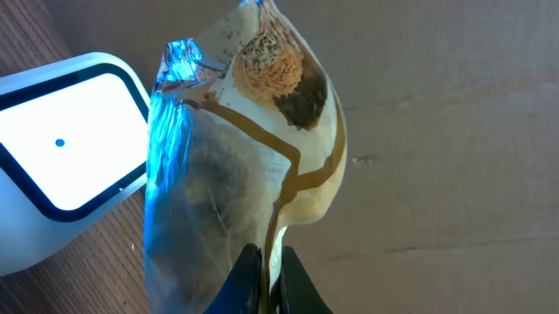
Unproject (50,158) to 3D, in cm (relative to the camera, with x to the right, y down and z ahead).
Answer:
(-11.8, 0.1, 14.6)

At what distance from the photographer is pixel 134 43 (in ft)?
0.80

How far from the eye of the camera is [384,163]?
0.769ft

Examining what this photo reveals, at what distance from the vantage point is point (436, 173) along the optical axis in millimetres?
228

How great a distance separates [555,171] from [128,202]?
35.4cm

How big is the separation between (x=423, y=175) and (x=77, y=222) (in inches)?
9.56

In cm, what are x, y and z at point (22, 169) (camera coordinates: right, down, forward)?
(-12.3, 0.7, 13.6)

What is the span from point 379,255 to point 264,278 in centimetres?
22.3

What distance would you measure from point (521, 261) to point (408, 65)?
19.4 centimetres

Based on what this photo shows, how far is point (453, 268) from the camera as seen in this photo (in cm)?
25.5

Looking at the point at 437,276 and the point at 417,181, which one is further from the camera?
the point at 437,276

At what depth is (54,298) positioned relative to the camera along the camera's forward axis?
194mm

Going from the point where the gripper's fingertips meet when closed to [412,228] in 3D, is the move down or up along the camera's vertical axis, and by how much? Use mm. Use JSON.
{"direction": "down", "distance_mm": 29}

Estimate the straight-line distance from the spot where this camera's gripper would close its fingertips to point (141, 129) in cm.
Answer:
13.9

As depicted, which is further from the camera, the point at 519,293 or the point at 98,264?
the point at 519,293

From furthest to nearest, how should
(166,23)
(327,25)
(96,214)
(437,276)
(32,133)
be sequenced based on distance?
1. (437,276)
2. (166,23)
3. (327,25)
4. (96,214)
5. (32,133)

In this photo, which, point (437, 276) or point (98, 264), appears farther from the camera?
point (437, 276)

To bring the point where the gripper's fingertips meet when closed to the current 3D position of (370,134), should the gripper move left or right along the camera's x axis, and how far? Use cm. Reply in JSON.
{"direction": "right", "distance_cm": 7.6}

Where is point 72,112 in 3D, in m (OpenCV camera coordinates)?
(-0.112, -0.024, 0.155)

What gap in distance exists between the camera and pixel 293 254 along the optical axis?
8.4cm

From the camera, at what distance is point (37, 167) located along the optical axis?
0.464 ft

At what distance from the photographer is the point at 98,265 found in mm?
228

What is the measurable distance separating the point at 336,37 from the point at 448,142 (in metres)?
0.12

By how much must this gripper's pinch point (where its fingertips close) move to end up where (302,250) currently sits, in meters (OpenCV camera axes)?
(0.026, 0.061, 0.189)

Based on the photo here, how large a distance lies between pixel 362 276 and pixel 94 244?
0.794 feet

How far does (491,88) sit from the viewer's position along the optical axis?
0.652 feet

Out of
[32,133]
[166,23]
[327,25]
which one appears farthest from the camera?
[166,23]
